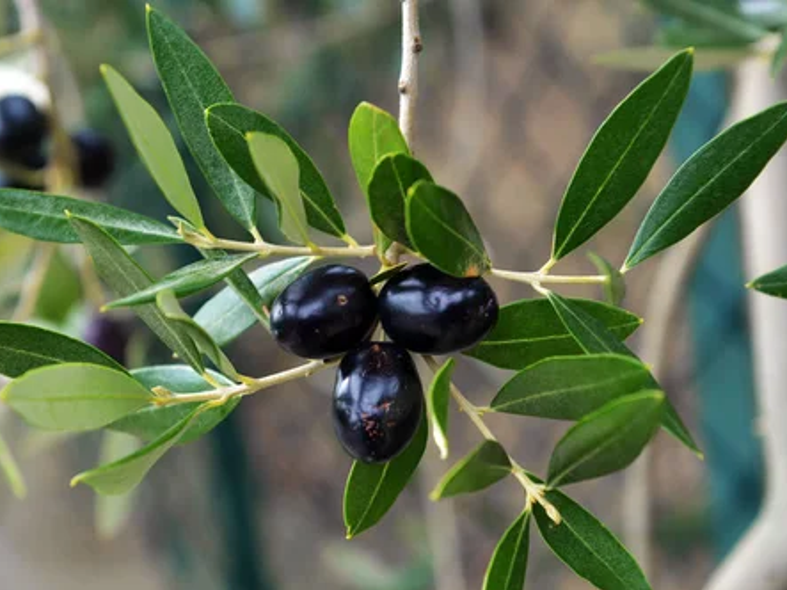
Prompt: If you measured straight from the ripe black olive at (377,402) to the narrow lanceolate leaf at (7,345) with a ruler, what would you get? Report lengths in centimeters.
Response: 6.2 cm

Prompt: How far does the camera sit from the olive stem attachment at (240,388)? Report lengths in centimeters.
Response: 23.0 cm

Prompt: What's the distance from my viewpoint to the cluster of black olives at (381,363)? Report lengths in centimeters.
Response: 21.8 cm

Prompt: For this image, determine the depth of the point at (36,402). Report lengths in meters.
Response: 0.203 m

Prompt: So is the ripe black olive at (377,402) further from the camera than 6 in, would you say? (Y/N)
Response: Y

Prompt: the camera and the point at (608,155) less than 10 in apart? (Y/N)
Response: Y

